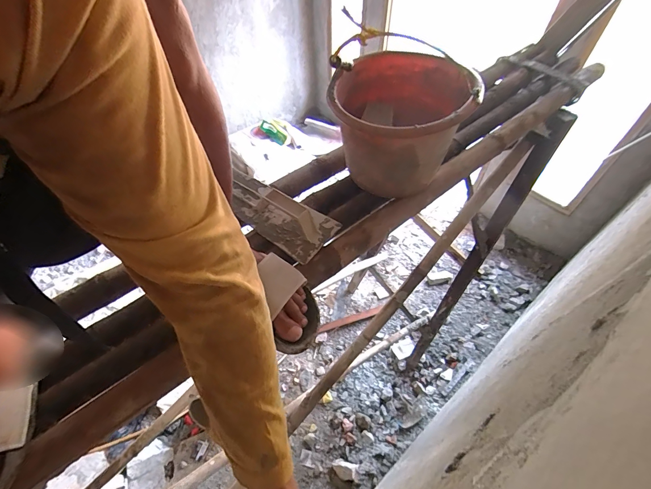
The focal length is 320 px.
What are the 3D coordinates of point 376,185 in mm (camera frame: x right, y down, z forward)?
(100, -116, 634)

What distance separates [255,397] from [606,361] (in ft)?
1.514

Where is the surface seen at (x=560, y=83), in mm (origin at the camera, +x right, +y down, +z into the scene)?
(658, -450, 897)

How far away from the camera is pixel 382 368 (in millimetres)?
2133

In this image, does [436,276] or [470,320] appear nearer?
[470,320]

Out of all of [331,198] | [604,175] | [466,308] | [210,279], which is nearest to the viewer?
[210,279]

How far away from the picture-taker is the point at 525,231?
8.348 feet

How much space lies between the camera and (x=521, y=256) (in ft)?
8.278

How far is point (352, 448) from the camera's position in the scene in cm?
185.4

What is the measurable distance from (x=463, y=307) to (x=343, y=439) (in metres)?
1.214

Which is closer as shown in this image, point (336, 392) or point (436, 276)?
point (336, 392)

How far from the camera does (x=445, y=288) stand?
2.414 meters

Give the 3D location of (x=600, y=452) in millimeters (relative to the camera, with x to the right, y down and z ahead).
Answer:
(246, 186, 287)

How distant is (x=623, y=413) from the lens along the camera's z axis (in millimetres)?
309

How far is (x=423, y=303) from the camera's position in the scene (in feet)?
7.682

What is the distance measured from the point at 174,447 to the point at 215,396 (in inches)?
83.69

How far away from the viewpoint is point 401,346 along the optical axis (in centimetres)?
217.0

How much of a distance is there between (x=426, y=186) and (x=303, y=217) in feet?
0.871

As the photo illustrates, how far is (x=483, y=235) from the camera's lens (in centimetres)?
124.7

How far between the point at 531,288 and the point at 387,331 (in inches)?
43.97

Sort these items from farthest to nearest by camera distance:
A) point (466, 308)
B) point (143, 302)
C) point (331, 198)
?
1. point (466, 308)
2. point (331, 198)
3. point (143, 302)

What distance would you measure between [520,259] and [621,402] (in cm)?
251.9
